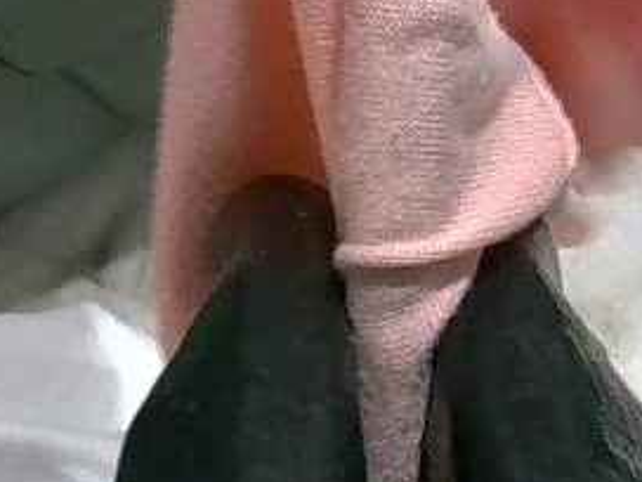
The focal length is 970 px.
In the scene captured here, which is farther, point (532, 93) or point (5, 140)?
point (5, 140)

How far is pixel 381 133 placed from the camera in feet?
0.219

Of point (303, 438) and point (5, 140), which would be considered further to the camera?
point (5, 140)

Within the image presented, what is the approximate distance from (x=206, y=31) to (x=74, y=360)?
748 mm

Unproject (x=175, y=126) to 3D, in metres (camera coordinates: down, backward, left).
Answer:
(-0.012, -0.096, 0.015)

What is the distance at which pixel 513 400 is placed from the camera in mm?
62

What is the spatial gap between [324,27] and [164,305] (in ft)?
0.146

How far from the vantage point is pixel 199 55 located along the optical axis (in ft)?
0.291

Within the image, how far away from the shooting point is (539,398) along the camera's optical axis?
62 millimetres

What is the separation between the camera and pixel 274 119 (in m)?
0.085

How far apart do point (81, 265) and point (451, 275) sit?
35.88 inches

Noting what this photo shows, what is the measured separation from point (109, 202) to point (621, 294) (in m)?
0.495

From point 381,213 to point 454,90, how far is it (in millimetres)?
10

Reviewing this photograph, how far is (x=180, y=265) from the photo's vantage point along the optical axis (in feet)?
0.329

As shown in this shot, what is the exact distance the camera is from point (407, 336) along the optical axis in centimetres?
6.9

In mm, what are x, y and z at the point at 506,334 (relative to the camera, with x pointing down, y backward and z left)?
(6, -66, -13)

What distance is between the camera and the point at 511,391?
0.206 feet

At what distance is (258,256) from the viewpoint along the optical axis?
0.236 ft

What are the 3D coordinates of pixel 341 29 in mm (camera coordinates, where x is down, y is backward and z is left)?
(-16, -69, -1)
